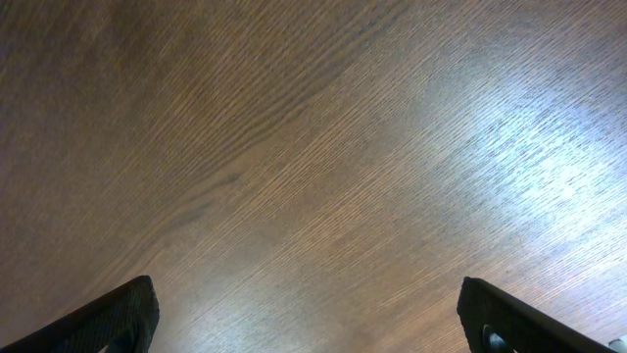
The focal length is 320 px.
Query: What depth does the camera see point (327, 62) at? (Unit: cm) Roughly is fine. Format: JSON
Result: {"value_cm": 22}
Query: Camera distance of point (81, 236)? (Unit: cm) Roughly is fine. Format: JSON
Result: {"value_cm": 28}
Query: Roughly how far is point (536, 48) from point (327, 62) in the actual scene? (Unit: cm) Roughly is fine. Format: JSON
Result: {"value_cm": 14}
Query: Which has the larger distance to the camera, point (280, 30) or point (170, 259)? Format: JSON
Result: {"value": "point (170, 259)"}
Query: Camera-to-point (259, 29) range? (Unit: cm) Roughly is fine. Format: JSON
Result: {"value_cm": 21}
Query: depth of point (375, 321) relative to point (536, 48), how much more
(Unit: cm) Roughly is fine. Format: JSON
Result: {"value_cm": 10}
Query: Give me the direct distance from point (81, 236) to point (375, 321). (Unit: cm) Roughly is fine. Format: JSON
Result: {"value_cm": 28}
